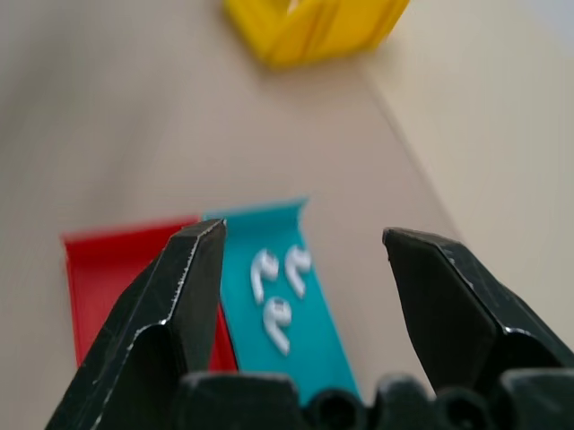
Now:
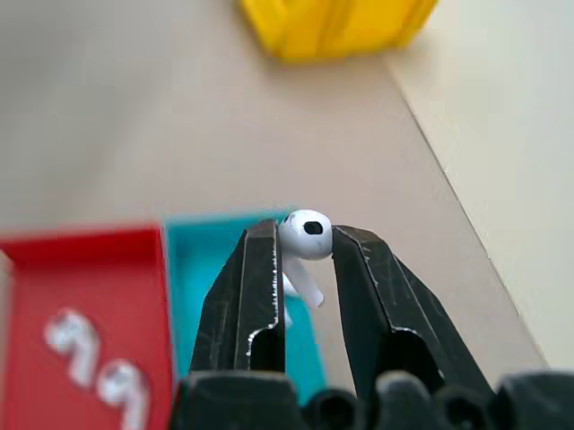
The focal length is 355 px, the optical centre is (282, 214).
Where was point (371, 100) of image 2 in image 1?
[353, 100]
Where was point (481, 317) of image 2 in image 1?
hidden
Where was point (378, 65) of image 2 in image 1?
[356, 67]
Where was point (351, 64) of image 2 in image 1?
[333, 67]
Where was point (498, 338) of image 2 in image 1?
hidden
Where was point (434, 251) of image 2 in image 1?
hidden
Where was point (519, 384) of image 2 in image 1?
on the gripper
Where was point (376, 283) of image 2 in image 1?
on the gripper
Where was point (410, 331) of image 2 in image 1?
on the gripper
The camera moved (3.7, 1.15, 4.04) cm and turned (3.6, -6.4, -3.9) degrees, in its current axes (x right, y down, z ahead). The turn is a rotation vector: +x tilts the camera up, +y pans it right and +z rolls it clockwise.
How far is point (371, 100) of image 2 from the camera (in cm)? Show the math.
Match in image 1: (353, 100)
Lens distortion: small
Without the rotation = (353, 100) rotated by (-3.6, 6.4, 3.9) degrees = (401, 128)
Shift in x = 401 - 371 = 30 px
Pixels from centre = 401 - 282 = 119 px
Depth = (focal length * move right - pixels from centre * move ahead) / shift = (355 * 3.7 - 119 * 4.04) / 30 = (1313.5 - 480.76) / 30 = 832.74 / 30 = 27.8 cm
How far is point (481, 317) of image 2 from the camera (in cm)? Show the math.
Match in image 1: hidden, so can't triangulate
Estimated depth ~ 21.8 cm
